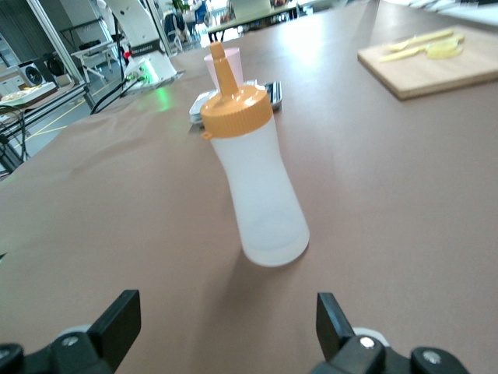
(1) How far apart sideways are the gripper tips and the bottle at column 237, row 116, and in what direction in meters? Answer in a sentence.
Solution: Relative to the jaws, the side-to-side position of the bottle is 0.002 m right.
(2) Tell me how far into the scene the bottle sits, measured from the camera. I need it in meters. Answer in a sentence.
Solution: The distance between the lens and the bottle is 0.207 m.
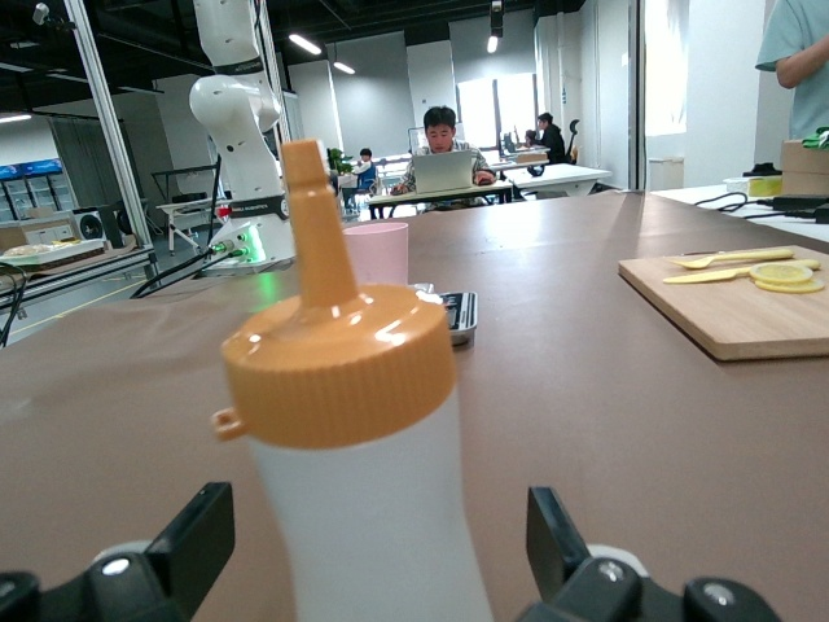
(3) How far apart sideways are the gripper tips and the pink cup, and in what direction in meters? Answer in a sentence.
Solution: Relative to the jaws, the side-to-side position of the pink cup is 0.027 m left.
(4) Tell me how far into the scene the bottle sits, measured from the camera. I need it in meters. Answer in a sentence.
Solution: The distance between the lens and the bottle is 0.094 m.
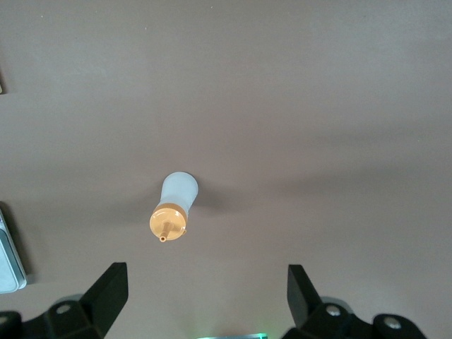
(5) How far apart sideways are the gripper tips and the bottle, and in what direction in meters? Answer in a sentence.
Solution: Relative to the jaws, the side-to-side position of the bottle is 0.069 m left.
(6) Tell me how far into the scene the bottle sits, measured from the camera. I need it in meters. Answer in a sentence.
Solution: The distance between the lens and the bottle is 0.473 m.
